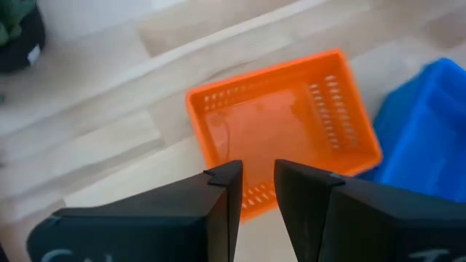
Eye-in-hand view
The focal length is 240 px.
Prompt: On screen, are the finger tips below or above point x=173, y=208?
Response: above

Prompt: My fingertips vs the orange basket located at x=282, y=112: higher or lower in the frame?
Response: lower

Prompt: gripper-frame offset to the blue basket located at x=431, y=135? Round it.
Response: 24cm right; 5cm down; 18cm forward

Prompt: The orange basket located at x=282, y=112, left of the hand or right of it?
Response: right

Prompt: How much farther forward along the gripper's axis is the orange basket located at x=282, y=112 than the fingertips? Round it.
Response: 17cm

